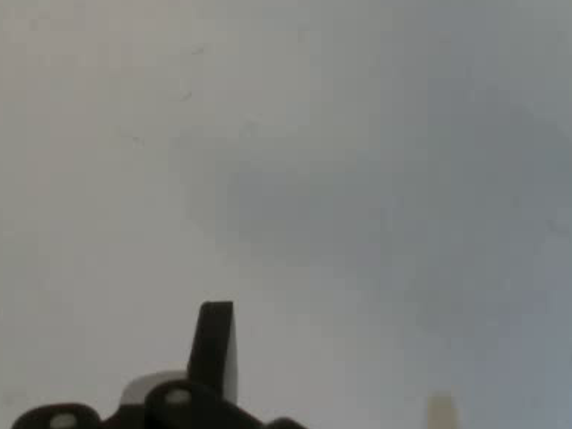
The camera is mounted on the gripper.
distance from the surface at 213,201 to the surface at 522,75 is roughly 13.1 cm
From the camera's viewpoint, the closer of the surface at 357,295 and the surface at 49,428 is the surface at 49,428.
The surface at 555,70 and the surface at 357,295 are 11.7 cm apart.
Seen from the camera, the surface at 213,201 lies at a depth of 35.8 cm.
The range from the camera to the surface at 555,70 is 34.8 cm.
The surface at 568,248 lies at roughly 32.8 cm from the camera.
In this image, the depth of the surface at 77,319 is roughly 35.4 cm.
